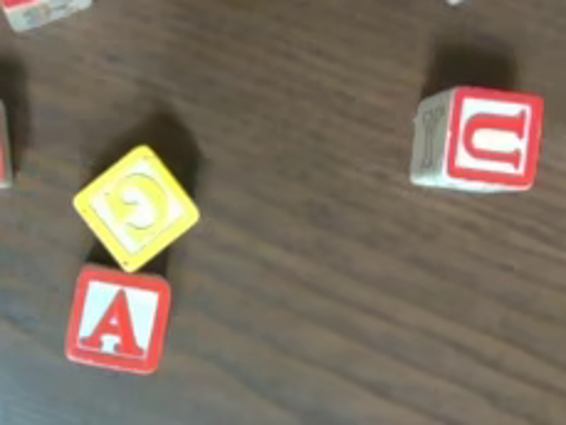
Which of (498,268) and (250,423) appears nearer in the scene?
(250,423)

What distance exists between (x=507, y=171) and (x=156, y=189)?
11.3 centimetres

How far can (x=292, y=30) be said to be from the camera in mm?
293

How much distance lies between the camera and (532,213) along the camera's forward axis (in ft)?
1.024

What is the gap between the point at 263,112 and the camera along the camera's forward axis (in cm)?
29.0

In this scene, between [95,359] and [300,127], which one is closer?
[95,359]

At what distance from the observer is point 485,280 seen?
1.011 ft

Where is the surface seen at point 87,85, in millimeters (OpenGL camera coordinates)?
(-69, 45, -277)

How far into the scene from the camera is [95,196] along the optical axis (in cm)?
24.8

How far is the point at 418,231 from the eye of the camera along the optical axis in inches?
11.92

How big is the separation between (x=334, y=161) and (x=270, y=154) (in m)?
0.023

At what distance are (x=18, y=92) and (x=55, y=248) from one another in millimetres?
56

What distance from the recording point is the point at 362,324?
0.298 meters

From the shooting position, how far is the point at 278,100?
0.292 meters

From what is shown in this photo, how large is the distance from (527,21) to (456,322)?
111 millimetres

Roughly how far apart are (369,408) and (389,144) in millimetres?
95

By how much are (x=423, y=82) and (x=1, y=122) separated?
150 millimetres

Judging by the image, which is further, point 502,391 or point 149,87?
point 502,391

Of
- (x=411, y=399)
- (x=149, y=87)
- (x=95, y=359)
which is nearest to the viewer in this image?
(x=95, y=359)

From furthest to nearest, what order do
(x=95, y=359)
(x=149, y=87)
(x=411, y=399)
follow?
1. (x=411, y=399)
2. (x=149, y=87)
3. (x=95, y=359)

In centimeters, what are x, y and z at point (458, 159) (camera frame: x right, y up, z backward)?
(5.4, 1.7, -27.4)

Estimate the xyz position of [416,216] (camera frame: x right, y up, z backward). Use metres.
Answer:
(0.046, -0.002, -0.303)

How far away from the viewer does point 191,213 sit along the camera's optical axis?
0.254 metres
